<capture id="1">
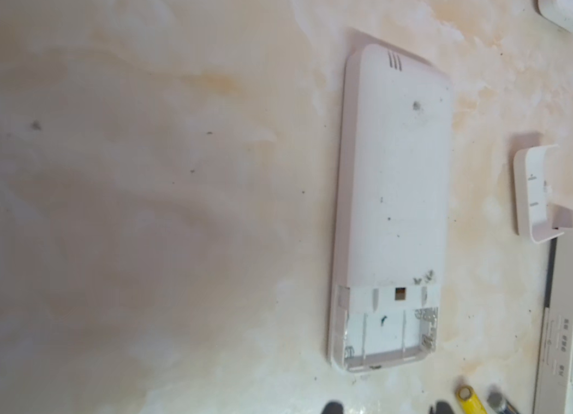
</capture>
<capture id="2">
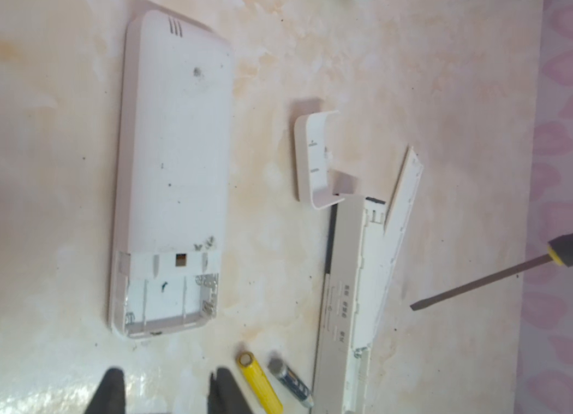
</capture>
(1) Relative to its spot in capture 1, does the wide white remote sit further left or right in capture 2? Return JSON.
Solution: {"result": "left"}
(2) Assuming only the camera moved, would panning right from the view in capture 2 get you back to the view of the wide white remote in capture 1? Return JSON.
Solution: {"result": "no"}
